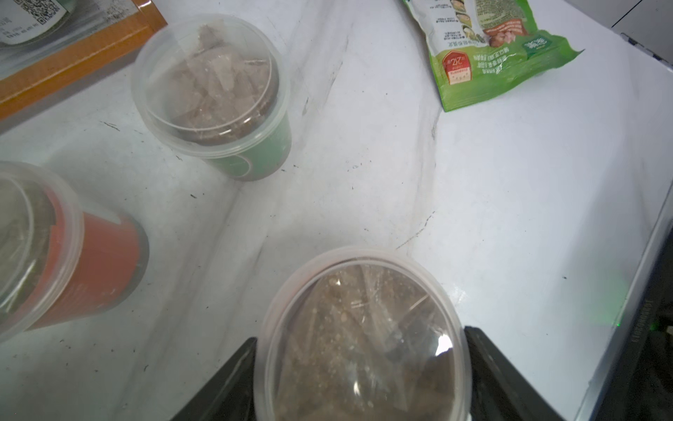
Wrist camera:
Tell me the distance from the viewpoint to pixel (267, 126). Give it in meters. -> 0.119
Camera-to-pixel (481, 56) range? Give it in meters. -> 0.190
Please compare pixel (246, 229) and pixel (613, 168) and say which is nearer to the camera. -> pixel (246, 229)
